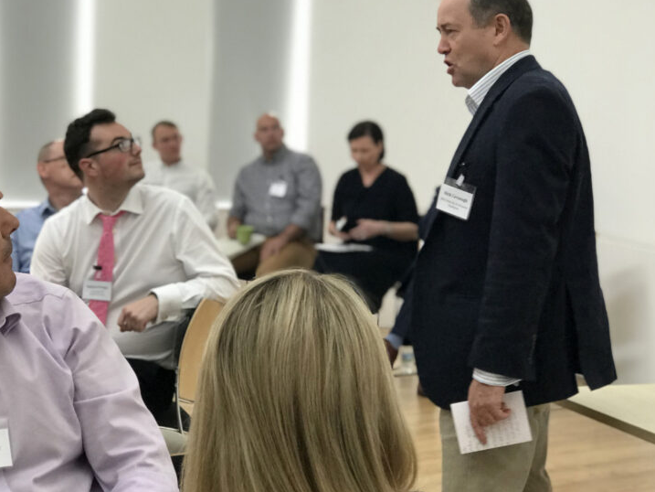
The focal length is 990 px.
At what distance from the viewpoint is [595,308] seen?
2.32 metres

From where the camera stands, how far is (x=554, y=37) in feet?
20.3

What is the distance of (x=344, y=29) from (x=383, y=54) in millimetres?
582

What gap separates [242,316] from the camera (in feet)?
3.92

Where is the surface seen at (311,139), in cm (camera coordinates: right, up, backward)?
(-14, 98, -910)

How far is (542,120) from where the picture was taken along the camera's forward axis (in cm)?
221

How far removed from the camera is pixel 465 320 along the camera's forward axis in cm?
232

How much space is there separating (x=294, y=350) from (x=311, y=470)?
14 centimetres

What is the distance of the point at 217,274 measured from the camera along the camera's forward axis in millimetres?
3452

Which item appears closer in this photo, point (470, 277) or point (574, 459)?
point (470, 277)

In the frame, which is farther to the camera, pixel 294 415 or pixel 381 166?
pixel 381 166

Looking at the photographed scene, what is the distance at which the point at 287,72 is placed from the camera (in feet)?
29.4

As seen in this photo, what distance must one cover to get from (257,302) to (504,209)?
111 centimetres

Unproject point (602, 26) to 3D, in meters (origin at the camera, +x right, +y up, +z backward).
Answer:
(1.58, 1.26, -5.71)

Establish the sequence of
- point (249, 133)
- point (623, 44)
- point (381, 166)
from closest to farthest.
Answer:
point (623, 44), point (381, 166), point (249, 133)

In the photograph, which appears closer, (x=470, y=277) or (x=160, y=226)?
(x=470, y=277)

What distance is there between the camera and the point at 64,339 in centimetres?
174

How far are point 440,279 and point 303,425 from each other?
126 cm

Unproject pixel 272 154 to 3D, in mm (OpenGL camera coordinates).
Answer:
(-439, 734, -7892)

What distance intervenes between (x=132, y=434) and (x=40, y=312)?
0.27 m

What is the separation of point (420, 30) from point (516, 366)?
604cm

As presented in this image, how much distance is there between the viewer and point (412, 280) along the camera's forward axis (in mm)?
2558

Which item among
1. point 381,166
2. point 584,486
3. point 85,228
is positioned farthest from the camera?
point 381,166
